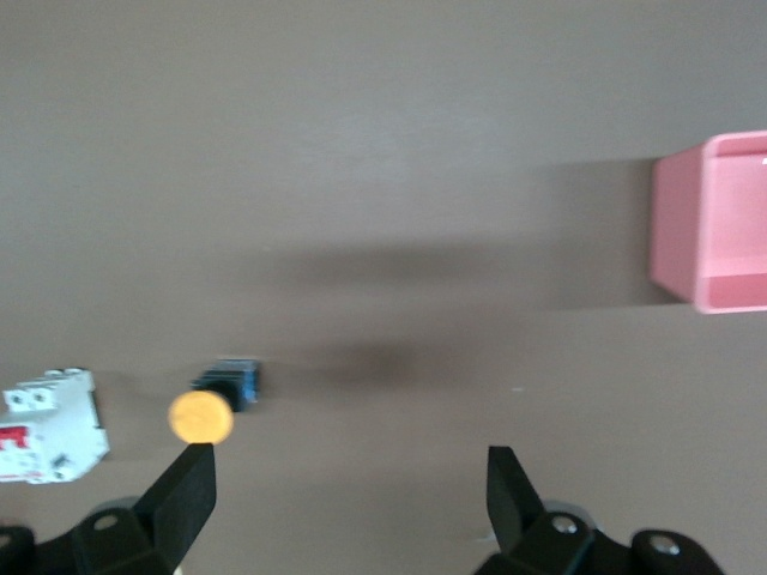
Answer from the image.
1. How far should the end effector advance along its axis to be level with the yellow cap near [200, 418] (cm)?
13.7
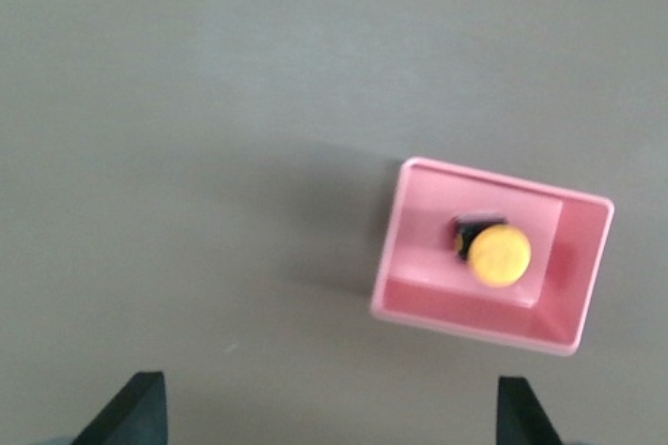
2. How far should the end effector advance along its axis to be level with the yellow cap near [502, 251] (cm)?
19.9
